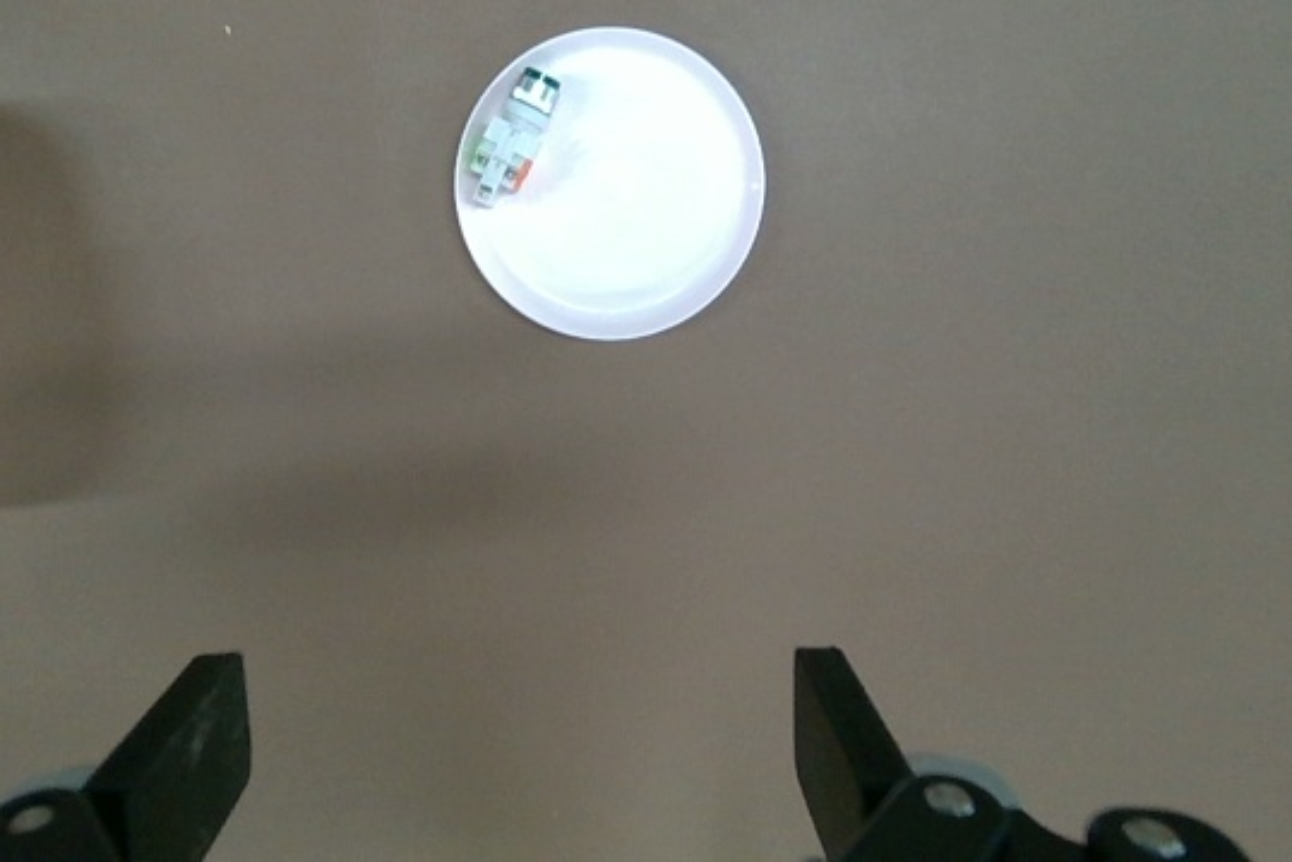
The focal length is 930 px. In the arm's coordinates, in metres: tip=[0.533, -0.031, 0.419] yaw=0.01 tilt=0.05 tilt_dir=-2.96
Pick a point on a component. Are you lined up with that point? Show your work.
Component: at (515, 133)
Going straight down, the gripper lands at: (589, 341)
Error right in the image ≈ -0.039 m
Error up in the image ≈ 0.126 m
Image right, in the arm's axes = (cos(yaw), sin(yaw)) = (cos(0.01), sin(0.01)) = (1.000, 0.010)
Image up, in the arm's axes = (-sin(yaw), cos(yaw)) = (-0.010, 1.000)
Move = error right * image right + error up * image up = -0.039 * (1.000, 0.010) + 0.126 * (-0.010, 1.000) = (-0.040, 0.126) m
Goal = tip + move = (0.533, -0.031) + (-0.040, 0.126) = (0.493, 0.095) m
Length of the move = sqrt((-0.040)^2 + 0.126^2) = 0.132 m
Lined up (within 0.02 m)? 0.132 >= 0.02, so no
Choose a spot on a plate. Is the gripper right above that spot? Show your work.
Plate: at (647, 246)
Going straight down, the gripper lands at: (589, 341)
Error right in the image ≈ 0.038 m
Error up in the image ≈ 0.060 m
Image right, in the arm's axes = (cos(yaw), sin(yaw)) = (cos(0.01), sin(0.01)) = (1.000, 0.010)
Image up, in the arm's axes = (-sin(yaw), cos(yaw)) = (-0.010, 1.000)
Move = error right * image right + error up * image up = 0.038 * (1.000, 0.010) + 0.060 * (-0.010, 1.000) = (0.037, 0.060) m
Goal = tip + move = (0.533, -0.031) + (0.037, 0.060) = (0.570, 0.029) m
Length of the move = sqrt(0.037^2 + 0.060^2) = 0.070 m
Lined up (within 0.02 m)? 0.070 >= 0.02, so no
